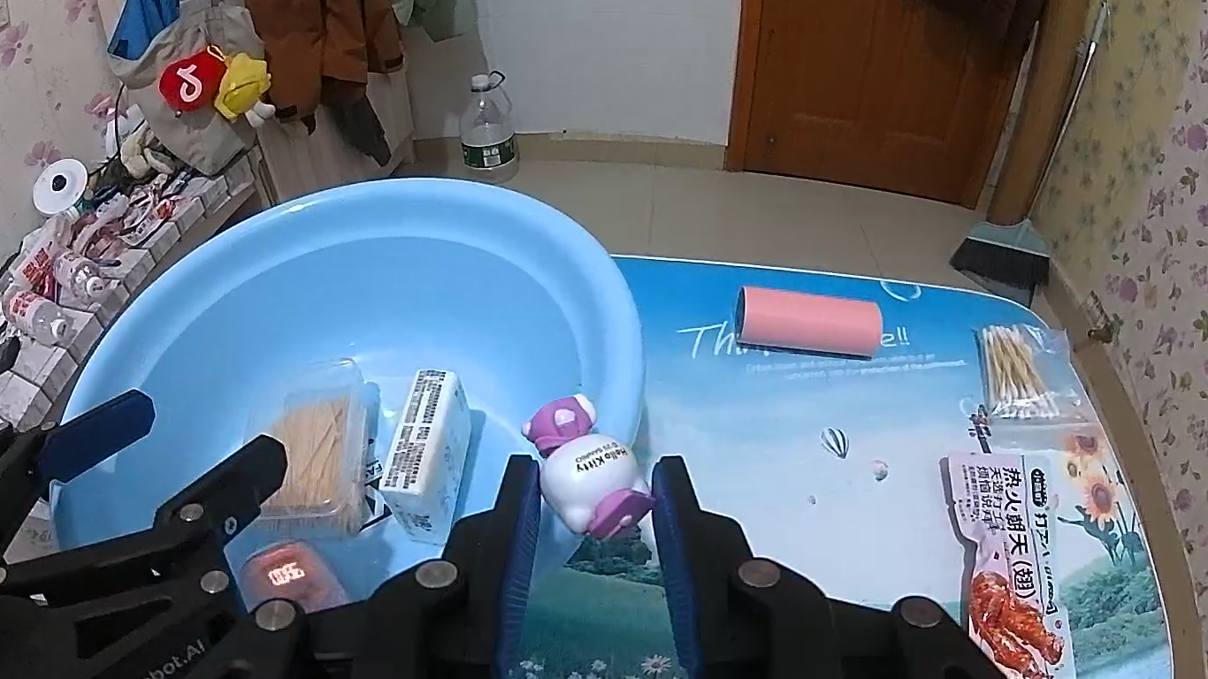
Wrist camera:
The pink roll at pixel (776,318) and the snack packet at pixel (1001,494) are 16.4 cm apart.
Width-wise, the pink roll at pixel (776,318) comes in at 3.2 cm.
